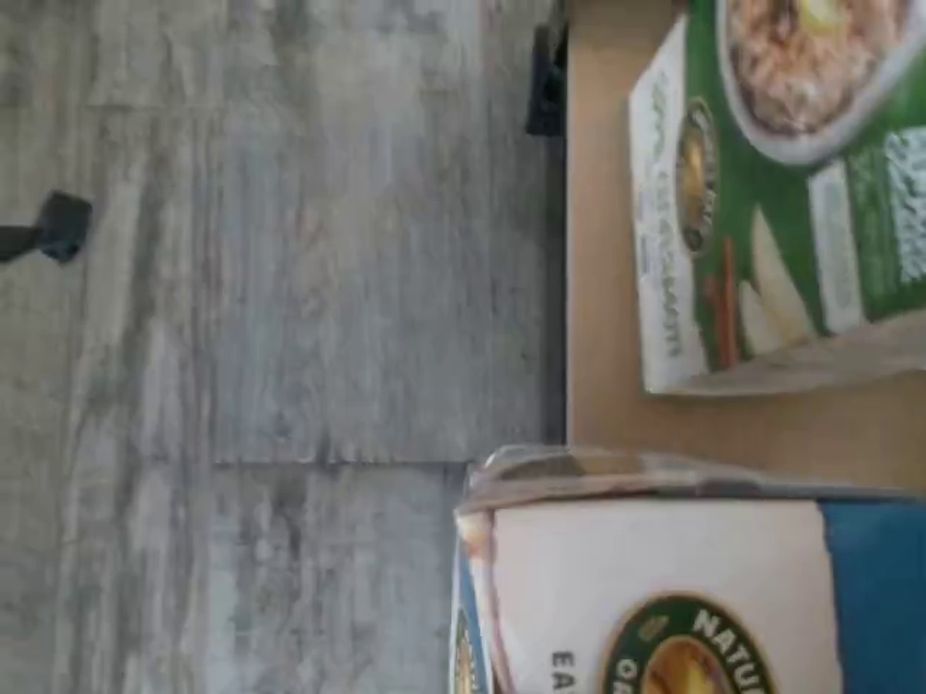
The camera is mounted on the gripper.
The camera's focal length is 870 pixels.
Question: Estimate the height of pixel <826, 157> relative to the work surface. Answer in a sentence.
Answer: It's 16.4cm up.

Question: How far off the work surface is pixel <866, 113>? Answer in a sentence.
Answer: Its height is 18.0cm.

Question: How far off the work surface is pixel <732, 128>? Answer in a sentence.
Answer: Its height is 11.5cm.

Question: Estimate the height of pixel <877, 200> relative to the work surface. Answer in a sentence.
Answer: Its height is 18.0cm.

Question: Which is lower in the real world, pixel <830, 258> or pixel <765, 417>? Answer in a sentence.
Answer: It's pixel <765, 417>.

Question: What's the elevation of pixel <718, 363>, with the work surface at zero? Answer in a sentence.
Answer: It's 8.5cm up.

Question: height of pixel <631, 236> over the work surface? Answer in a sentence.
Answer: Its height is 0.0cm.

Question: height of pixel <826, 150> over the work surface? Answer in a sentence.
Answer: Its height is 16.4cm.

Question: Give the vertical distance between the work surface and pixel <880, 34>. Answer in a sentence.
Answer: Its height is 18.7cm.

